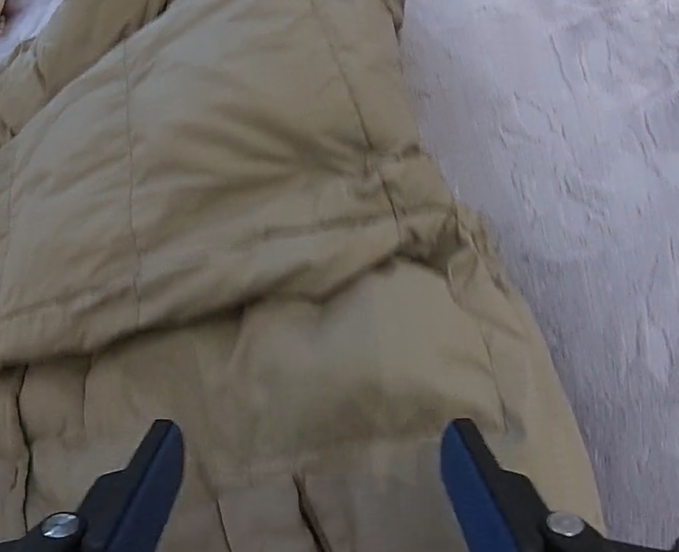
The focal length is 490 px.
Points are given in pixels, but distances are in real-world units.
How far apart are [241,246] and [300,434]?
0.07 meters

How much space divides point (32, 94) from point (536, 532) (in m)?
0.37

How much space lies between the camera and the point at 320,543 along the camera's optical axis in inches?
5.88

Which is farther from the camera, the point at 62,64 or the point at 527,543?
the point at 62,64

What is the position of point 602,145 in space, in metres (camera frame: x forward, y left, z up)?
(0.174, -0.108, 0.055)

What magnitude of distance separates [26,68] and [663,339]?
40.9 centimetres

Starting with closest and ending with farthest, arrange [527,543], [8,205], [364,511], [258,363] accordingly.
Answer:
[527,543] → [364,511] → [258,363] → [8,205]

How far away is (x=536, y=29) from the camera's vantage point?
0.20m

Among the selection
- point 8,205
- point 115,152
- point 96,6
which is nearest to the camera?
point 115,152

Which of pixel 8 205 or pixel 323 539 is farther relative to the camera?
pixel 8 205

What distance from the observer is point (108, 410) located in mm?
200

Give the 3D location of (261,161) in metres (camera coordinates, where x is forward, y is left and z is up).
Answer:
(0.181, 0.029, 0.044)

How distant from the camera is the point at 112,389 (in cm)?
20.1

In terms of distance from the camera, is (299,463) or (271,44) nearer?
(299,463)

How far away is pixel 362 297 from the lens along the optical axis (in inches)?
6.29

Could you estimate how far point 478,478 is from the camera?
0.09 meters

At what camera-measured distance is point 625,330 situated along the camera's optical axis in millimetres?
152

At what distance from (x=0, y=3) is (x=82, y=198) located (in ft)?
1.93

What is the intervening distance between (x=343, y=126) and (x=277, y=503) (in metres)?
0.14

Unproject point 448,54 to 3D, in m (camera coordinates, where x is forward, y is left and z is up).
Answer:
(0.213, -0.053, 0.107)

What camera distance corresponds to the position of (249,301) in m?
0.18

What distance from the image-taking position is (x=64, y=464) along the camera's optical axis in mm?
203

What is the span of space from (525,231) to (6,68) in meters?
0.39
